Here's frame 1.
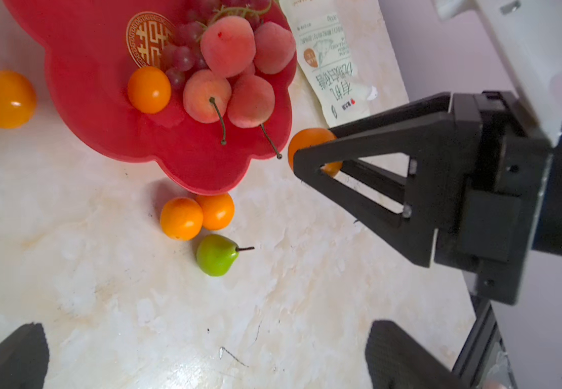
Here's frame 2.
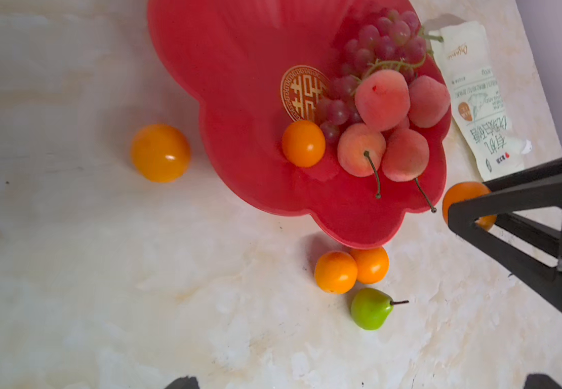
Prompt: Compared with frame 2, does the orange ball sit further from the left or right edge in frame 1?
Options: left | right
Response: right

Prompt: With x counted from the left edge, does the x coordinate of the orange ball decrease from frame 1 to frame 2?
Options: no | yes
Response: no

